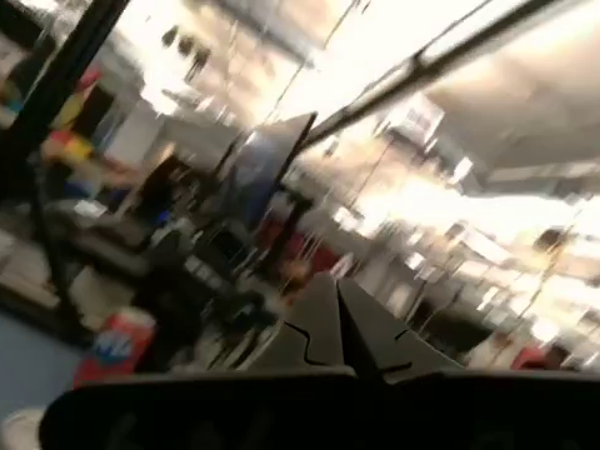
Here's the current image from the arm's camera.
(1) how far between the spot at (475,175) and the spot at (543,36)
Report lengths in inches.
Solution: 74.2 inches
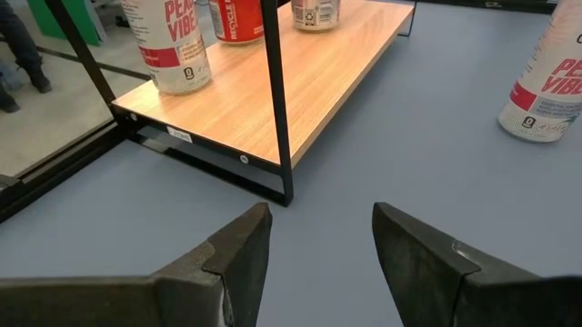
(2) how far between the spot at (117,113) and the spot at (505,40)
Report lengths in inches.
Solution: 22.2 inches
